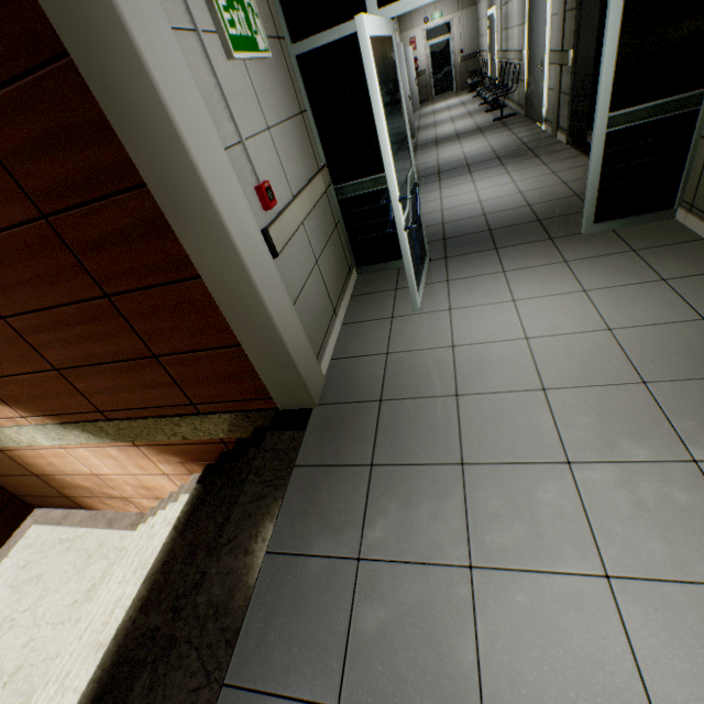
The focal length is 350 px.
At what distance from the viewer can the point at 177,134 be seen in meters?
1.50

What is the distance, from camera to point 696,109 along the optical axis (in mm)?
2670

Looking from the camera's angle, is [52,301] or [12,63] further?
[52,301]

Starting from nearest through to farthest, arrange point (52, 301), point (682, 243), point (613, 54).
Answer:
point (52, 301), point (613, 54), point (682, 243)

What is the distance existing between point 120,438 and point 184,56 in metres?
3.06

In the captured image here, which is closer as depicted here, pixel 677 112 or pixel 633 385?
pixel 633 385

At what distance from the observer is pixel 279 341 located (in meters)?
2.17

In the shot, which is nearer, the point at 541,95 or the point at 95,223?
the point at 95,223

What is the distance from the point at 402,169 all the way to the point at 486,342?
1519 mm

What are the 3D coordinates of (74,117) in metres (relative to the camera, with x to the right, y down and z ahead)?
(-1.22, -1.04, 1.55)

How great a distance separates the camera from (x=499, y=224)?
4008mm

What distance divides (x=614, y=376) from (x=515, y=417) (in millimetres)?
631

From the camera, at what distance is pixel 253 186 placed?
208cm

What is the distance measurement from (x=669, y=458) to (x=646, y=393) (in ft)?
1.34

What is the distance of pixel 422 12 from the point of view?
14.0m

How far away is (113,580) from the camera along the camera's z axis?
137 inches

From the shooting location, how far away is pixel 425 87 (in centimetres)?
1552

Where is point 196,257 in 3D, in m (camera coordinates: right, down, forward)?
(-0.83, -0.50, 1.88)

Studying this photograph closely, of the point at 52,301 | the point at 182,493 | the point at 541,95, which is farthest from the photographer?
the point at 541,95

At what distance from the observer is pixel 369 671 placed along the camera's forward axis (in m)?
1.33

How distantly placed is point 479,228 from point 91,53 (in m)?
3.70

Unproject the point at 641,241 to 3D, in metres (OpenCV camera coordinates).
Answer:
(2.47, -0.94, 3.00)

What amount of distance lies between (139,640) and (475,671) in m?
1.85
